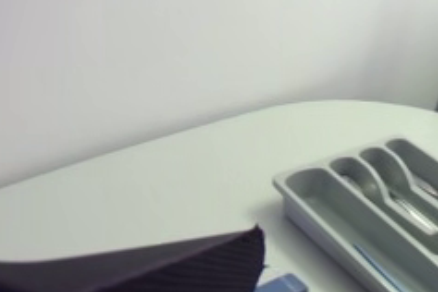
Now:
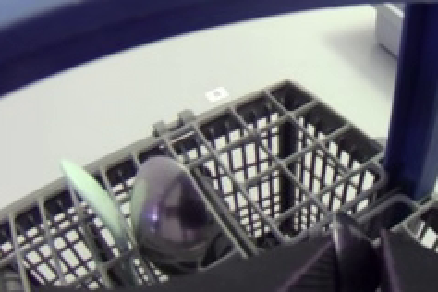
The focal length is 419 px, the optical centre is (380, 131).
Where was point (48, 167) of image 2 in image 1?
out of view
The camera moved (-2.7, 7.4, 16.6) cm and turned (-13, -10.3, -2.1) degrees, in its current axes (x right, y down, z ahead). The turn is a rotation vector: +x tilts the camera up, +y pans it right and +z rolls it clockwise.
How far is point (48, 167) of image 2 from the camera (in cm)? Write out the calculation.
Match in image 1: out of view, so can't triangulate
Estimated depth: about 25.3 cm
